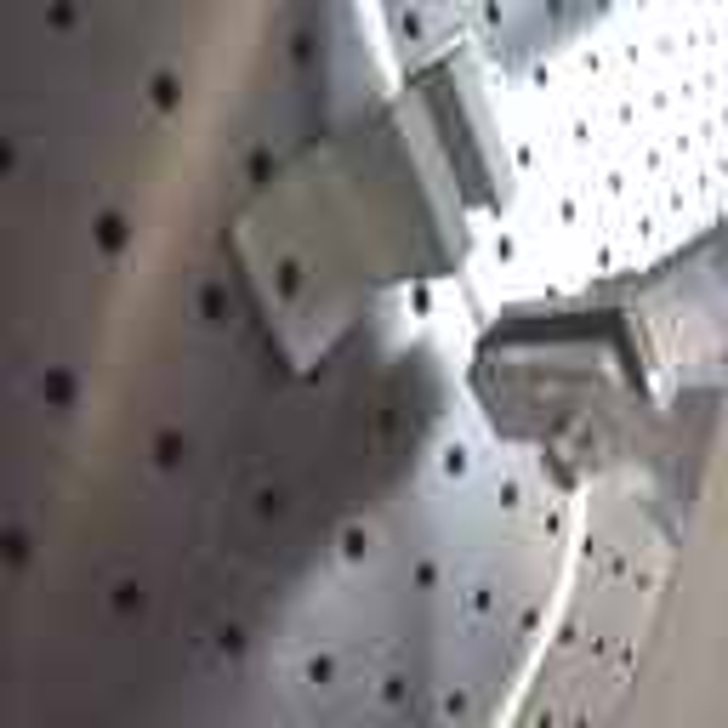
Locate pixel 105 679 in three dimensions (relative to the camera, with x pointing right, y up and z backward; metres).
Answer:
(-0.053, -0.047, -0.107)

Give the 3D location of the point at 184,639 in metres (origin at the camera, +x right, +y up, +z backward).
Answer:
(-0.039, -0.043, -0.117)

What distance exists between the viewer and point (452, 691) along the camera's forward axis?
0.535ft

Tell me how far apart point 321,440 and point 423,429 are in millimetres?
31

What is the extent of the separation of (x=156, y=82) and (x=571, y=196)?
0.14m

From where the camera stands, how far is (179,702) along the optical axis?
116 mm

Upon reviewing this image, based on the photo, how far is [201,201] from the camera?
118 mm

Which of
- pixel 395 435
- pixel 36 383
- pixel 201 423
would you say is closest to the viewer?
pixel 36 383

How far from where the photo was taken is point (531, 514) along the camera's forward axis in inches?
7.16

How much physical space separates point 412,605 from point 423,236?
7.5 cm

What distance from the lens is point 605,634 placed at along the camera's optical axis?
213 mm

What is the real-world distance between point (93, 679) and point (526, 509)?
12.9cm

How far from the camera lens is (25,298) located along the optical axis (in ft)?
0.32

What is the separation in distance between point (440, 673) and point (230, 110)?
12.4 cm

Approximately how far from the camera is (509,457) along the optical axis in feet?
0.57

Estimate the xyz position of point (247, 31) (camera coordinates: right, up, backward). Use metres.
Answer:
(-0.027, 0.056, -0.122)

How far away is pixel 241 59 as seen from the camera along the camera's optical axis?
122mm

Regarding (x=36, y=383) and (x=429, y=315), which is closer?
(x=36, y=383)

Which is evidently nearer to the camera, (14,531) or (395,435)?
(14,531)

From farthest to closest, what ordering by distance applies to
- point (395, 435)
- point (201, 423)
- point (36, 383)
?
point (395, 435)
point (201, 423)
point (36, 383)

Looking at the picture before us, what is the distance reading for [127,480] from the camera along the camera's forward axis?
11.0 centimetres

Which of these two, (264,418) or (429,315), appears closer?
(264,418)
